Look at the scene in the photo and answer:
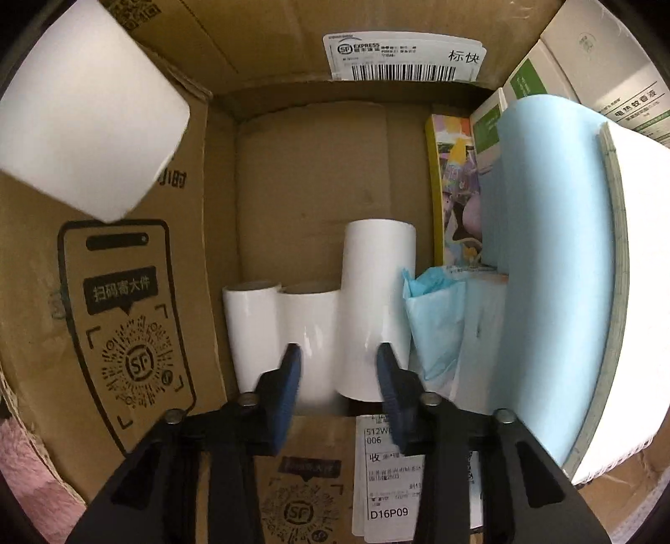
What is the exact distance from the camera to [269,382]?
97 millimetres

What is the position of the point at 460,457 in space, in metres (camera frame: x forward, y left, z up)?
(0.056, -0.037, -0.052)

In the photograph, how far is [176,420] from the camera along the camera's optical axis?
7.1cm

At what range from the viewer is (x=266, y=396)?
8.8 centimetres

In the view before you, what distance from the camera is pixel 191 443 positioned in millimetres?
68

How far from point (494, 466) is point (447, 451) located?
0.020 meters

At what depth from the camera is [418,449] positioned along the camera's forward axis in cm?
7.2

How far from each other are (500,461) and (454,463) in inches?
0.72

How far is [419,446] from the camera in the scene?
71 mm

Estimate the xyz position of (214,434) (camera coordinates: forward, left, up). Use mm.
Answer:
(64, 38, -49)

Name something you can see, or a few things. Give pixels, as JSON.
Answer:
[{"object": "white notebook", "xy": [640, 293]}, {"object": "box", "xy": [302, 176]}, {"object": "colourful book", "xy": [454, 188]}]

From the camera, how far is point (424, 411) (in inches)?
3.13

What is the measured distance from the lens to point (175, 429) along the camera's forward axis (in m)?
0.067
